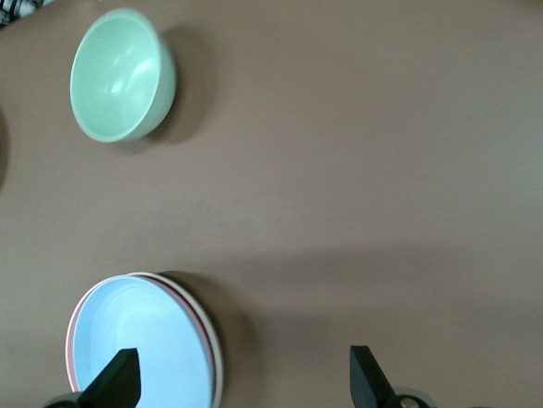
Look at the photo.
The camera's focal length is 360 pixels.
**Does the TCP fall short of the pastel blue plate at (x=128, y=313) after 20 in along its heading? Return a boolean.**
false

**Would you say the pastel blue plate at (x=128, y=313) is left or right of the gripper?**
left

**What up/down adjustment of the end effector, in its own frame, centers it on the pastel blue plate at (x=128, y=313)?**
2.7 in down

